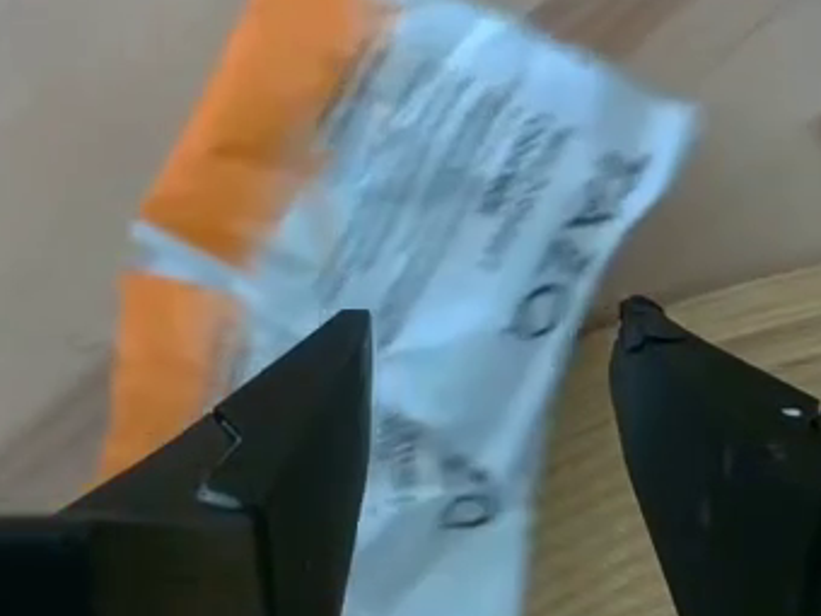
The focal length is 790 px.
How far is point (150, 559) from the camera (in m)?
0.04
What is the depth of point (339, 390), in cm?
8.2
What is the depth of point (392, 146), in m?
0.13
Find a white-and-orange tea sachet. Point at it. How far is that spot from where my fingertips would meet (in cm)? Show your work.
Where the fingertips would meet: at (508, 353), depth ≈ 10.9 cm
White-and-orange tea sachet: at (435, 298), depth ≈ 13.3 cm
Ahead = object depth - fingertip depth = 13.3 - 10.9 = 2.4 cm
Right of the fingertips ≈ -1.0 cm
Down from the fingertips ≈ -0.5 cm
Total distance = √(ahead² + right² + down²) = √(2.4² + (-1.0)² + (-0.5)²) = 2.6 cm
